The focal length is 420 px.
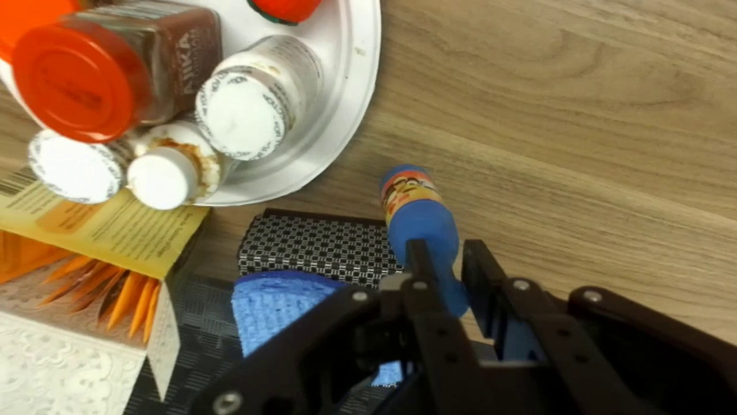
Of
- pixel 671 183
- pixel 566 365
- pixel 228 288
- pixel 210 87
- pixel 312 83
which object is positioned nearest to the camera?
pixel 566 365

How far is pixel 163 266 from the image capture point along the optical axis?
0.811ft

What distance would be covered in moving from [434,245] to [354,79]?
0.115 meters

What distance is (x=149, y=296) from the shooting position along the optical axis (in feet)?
0.837

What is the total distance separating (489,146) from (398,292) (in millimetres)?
176

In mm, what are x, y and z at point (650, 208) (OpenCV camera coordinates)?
(198, -1, 298)

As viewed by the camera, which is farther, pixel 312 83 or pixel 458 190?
pixel 458 190

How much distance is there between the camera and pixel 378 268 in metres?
0.260

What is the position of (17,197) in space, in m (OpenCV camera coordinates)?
(-0.203, -0.007, 0.244)

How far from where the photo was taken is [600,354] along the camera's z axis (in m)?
0.090

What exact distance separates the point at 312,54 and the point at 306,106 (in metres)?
0.046

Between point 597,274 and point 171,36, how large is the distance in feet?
1.070

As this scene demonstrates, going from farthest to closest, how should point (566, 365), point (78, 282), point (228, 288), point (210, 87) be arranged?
point (228, 288) > point (78, 282) > point (210, 87) > point (566, 365)

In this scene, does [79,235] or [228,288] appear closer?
[79,235]

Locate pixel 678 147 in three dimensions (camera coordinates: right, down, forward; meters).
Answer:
(0.200, -0.041, 0.274)

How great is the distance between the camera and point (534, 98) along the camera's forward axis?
0.261 metres

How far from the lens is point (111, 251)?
24.2 centimetres

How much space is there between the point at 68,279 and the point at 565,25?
337 mm

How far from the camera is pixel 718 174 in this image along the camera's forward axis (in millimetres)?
283

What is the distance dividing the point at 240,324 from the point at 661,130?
0.946 ft

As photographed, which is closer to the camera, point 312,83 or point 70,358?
point 312,83

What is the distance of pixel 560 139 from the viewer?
0.274 metres

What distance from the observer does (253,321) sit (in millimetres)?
250
